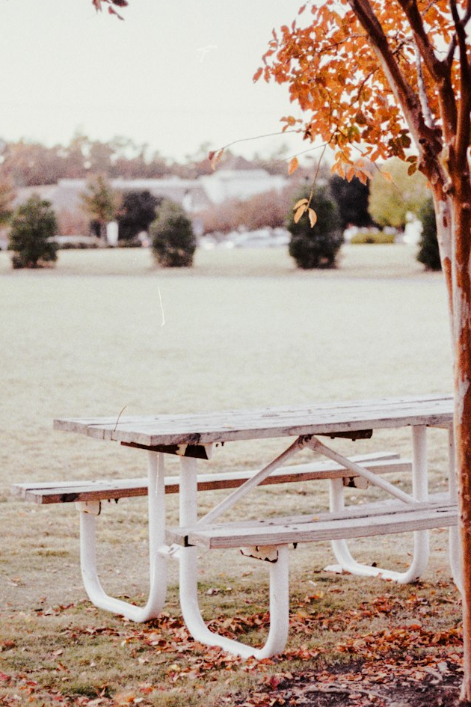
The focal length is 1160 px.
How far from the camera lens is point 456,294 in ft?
13.4

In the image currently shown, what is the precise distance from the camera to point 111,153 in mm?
66780

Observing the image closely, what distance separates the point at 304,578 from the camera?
264 inches

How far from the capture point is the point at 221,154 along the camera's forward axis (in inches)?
192

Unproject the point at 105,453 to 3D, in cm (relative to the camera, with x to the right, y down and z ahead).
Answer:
(-131, 101, 1182)

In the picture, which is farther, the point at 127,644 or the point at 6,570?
the point at 6,570

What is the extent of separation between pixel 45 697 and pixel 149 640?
0.88 meters

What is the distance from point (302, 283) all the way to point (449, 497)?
32.2 meters

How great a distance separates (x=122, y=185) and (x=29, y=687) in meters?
52.6

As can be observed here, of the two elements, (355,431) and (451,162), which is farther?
(355,431)

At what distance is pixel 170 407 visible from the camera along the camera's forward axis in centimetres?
1561

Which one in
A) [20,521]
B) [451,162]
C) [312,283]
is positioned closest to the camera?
[451,162]

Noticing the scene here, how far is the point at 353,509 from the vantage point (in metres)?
5.61

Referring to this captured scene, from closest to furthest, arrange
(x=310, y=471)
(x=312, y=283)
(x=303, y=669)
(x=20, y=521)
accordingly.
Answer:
(x=303, y=669), (x=310, y=471), (x=20, y=521), (x=312, y=283)

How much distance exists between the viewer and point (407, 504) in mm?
5778

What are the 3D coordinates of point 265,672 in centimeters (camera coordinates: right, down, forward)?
(12, 132, 491)

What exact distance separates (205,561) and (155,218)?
47587 millimetres

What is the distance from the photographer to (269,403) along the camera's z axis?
15.5 metres

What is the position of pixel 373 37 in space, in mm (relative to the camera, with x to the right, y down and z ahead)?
(493, -1128, 4112)

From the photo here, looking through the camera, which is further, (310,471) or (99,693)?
(310,471)

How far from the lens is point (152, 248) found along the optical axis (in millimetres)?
44036

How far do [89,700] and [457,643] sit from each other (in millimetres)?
1676

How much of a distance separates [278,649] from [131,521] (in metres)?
3.88
